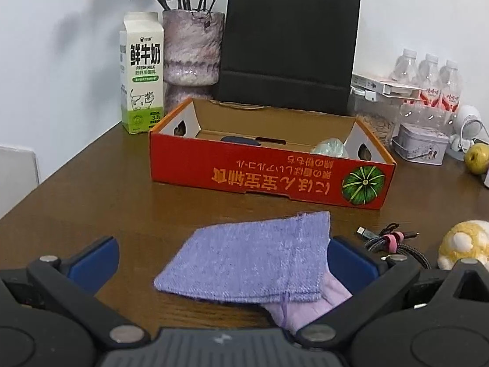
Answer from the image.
toward the milk carton at pixel <142, 72>, the camera-relative depth direction for the yellow-and-white plush toy: farther
Toward the black paper bag at pixel <288, 41>, the folded purple cloth at pixel <248, 261> must move in the image in this vertical direction: up.
toward the folded purple cloth at pixel <248, 261>, the camera-relative depth direction for the milk carton at pixel <142, 72>: closer
In the frame, the milk carton at pixel <142, 72> relative to the open red cardboard box at pixel <269, 179> is on the left.
Pushing the open red cardboard box at pixel <269, 179> to the yellow-and-white plush toy moves it, in depth from the camera, closer
Left/right direction to push the folded purple cloth at pixel <248, 261> to the yellow-and-white plush toy: right.
